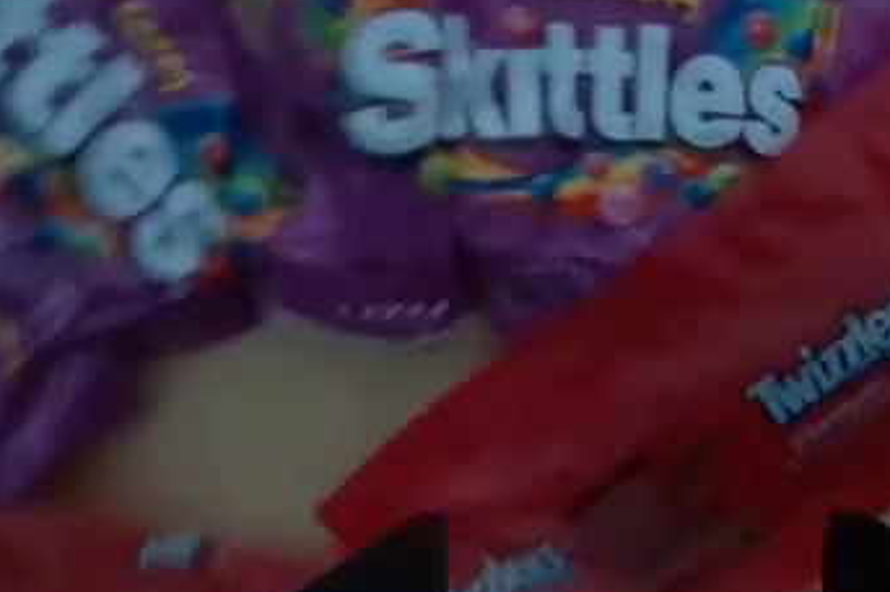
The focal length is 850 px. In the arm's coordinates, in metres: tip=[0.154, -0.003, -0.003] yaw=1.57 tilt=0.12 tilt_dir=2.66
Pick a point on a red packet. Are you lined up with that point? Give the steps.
Red packet: at (792, 419)
Spot straight below the gripper: (617, 529)
Error right in the picture ≈ 0.022 m
Error up in the picture ≈ 0.015 m
Picture right, in the arm's axes = (cos(yaw), sin(yaw)) = (cos(1.57), sin(1.57)) = (0.001, 1.000)
Picture up, in the arm's axes = (-sin(yaw), cos(yaw)) = (-1.000, 0.001)
Move = error right · picture right + error up · picture up = 0.022 · (0.001, 1.000) + 0.015 · (-1.000, 0.001) = (-0.015, 0.022) m
Goal = tip + move = (0.154, -0.003) + (-0.015, 0.022) = (0.139, 0.019) m
Length of the move = √((-0.015)² + 0.022²) = 0.027 m
Lined up (within 0.02 m)? 0.027 ≥ 0.02, so no
